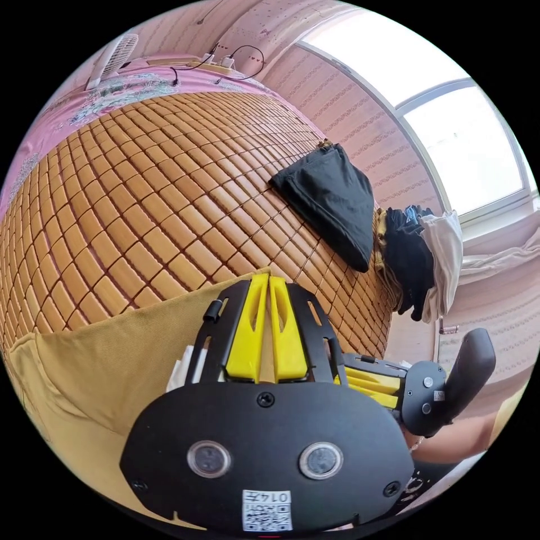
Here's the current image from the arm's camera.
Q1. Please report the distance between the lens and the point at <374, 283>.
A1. 0.328 metres

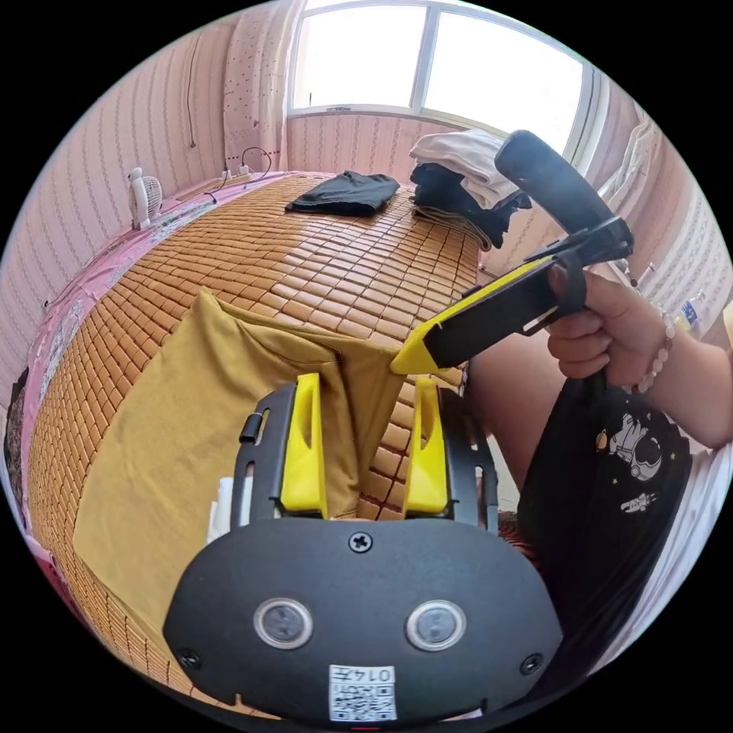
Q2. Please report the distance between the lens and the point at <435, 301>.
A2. 0.280 metres

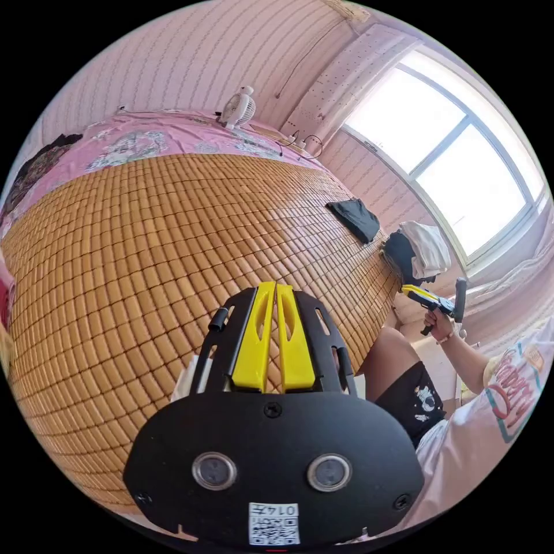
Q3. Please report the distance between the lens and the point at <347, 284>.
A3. 0.413 metres

